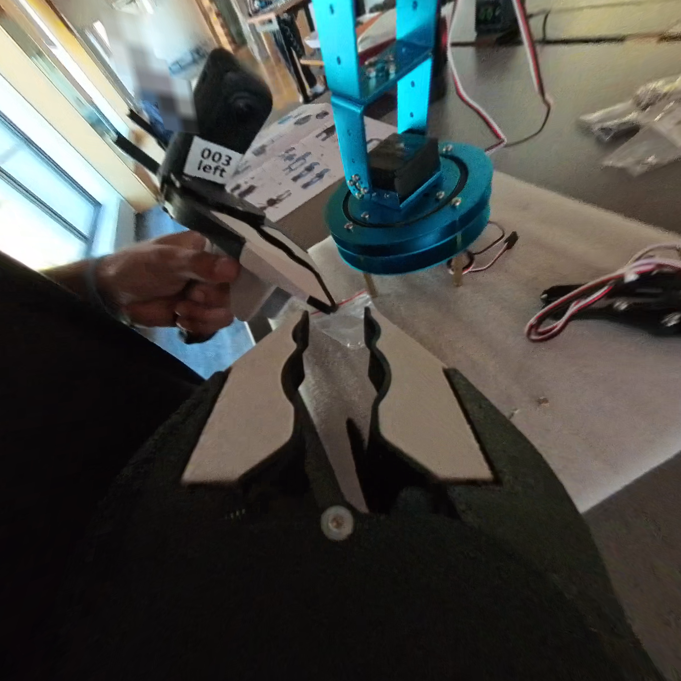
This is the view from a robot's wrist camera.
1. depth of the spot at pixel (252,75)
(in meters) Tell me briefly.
The spot at pixel (252,75) appears at a camera distance of 0.189 m.
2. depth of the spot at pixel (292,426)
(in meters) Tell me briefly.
The spot at pixel (292,426) appears at a camera distance of 0.075 m.
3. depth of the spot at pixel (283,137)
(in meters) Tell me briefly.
The spot at pixel (283,137) appears at a camera distance of 0.562 m.
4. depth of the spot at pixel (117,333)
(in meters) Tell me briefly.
The spot at pixel (117,333) appears at a camera distance of 0.215 m.
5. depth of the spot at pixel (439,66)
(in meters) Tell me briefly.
The spot at pixel (439,66) appears at a camera distance of 0.423 m.
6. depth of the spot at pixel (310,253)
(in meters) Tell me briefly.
The spot at pixel (310,253) appears at a camera distance of 0.326 m.
